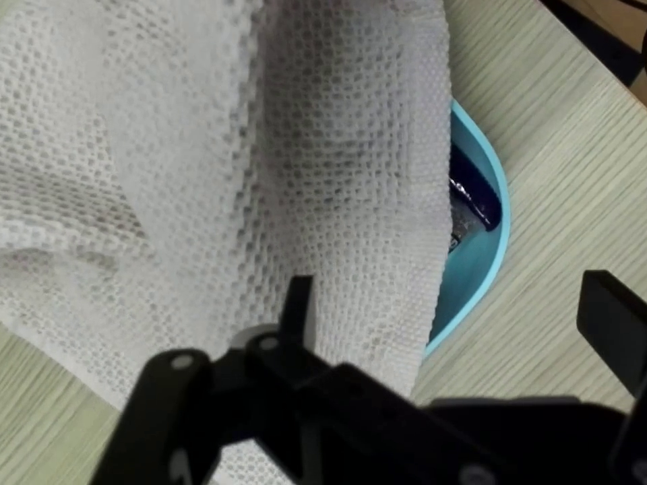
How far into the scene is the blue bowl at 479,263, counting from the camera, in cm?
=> 22.8 centimeters
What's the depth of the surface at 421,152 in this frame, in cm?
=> 20.0 centimeters
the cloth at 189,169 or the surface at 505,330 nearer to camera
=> The cloth at 189,169
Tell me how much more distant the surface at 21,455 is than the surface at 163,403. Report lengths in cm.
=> 20.9 centimeters
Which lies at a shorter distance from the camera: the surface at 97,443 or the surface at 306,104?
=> The surface at 306,104
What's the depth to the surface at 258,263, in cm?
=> 17.0 centimeters
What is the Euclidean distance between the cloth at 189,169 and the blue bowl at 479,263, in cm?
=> 13.8 centimeters
